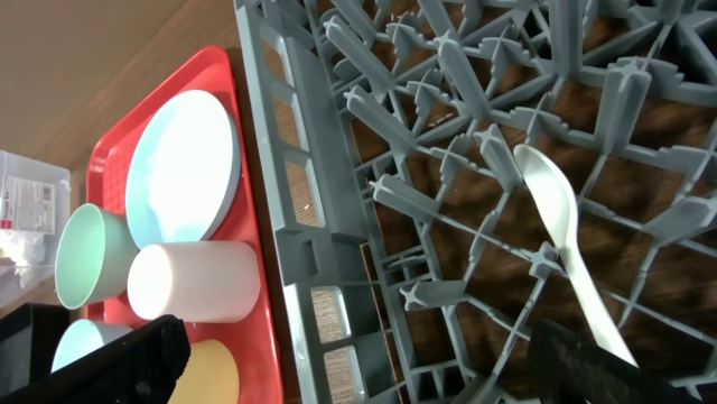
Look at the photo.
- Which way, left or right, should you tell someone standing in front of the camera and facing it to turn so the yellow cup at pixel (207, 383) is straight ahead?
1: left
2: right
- 2: right
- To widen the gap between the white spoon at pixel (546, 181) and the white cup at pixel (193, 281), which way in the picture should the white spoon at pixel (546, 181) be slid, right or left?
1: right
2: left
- 1: right
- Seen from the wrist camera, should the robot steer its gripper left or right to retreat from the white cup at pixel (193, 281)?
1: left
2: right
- 2: right
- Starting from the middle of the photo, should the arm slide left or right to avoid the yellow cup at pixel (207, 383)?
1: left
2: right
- 2: right
